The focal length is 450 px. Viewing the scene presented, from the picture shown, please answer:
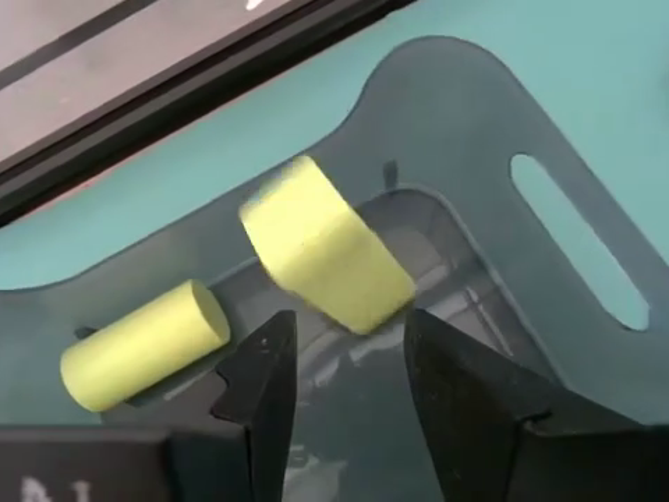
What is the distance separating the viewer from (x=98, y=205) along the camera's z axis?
22.0cm

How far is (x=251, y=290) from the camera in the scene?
204 mm

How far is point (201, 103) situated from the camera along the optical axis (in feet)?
0.746

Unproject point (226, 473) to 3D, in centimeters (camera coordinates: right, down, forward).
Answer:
(-1.2, 2.5, 5.0)

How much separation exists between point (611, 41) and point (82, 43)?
1.481 m

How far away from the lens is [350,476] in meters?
0.181

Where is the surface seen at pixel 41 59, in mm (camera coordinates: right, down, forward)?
(-886, -579, 1304)

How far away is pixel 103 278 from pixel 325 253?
0.093 meters

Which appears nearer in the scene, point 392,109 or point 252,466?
point 252,466

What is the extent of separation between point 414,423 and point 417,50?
137 mm

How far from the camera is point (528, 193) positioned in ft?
0.659

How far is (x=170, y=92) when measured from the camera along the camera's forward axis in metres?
0.223

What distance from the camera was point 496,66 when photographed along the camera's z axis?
0.423 feet

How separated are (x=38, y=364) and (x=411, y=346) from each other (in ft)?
0.509

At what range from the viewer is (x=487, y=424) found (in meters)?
0.067

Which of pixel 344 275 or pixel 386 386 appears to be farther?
pixel 386 386

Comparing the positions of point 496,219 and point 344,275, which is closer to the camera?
point 344,275
